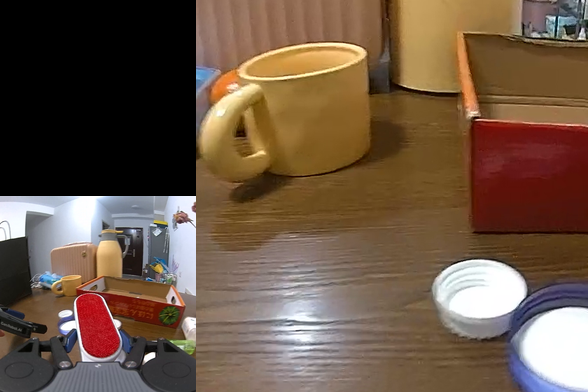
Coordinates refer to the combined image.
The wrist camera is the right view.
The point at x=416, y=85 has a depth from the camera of 533 millimeters.
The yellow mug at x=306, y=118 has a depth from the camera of 362 millimeters.
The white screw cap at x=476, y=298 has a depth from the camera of 235 millimeters.
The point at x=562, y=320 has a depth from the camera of 232 millimeters.
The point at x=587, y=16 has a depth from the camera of 1919 millimeters.
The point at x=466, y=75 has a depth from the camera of 336 millimeters.
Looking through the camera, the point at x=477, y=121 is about 270 millimeters away.
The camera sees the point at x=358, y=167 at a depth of 392 millimeters.
